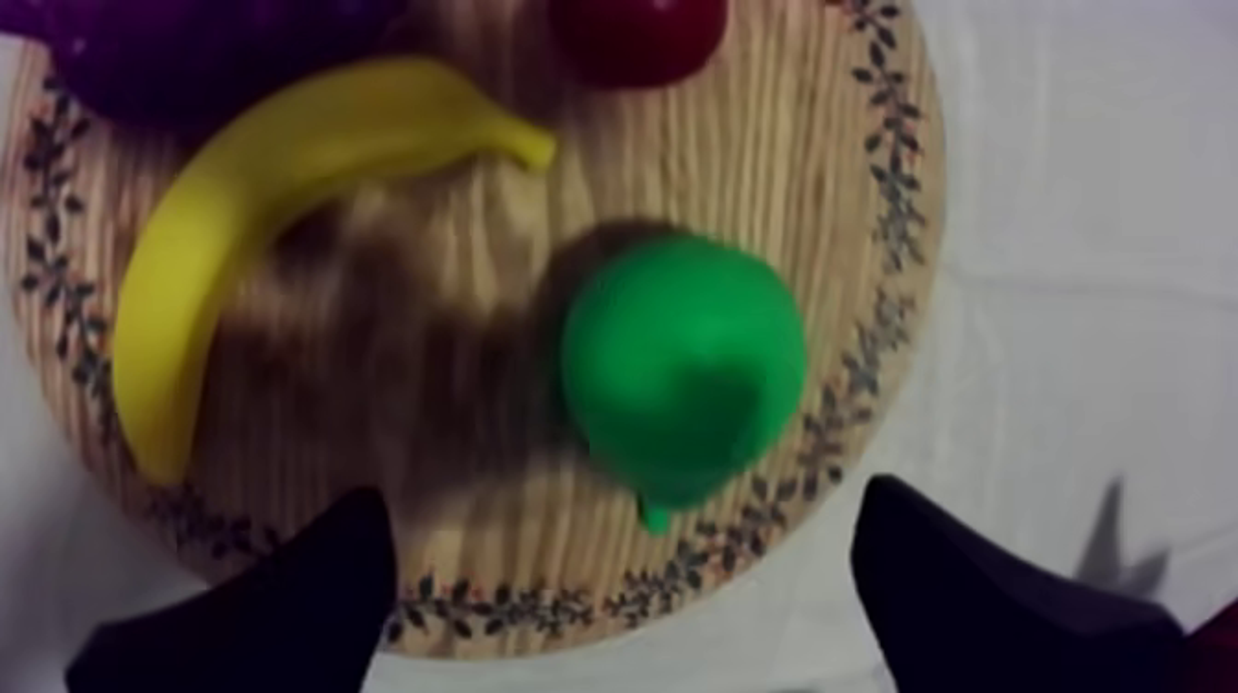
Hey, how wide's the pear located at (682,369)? 69 mm
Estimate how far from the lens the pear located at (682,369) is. 180 mm
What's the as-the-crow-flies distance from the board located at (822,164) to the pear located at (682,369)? 104 mm
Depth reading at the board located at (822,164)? 235 mm
